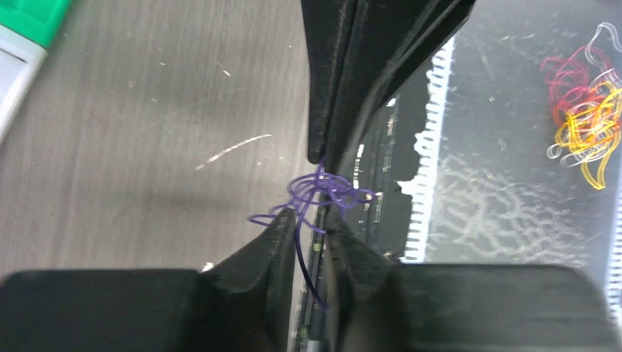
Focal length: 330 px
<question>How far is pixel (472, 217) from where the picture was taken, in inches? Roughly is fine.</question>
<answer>Looks like 16 in.</answer>
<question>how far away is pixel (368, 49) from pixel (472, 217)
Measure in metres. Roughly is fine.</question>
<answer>~0.39 m</answer>
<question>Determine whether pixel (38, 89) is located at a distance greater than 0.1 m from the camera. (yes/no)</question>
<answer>yes</answer>
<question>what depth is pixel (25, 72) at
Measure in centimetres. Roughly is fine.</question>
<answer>Approximately 25 cm.</answer>
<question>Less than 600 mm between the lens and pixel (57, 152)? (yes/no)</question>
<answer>yes</answer>
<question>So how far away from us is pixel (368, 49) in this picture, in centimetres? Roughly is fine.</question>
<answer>Approximately 9 cm.</answer>
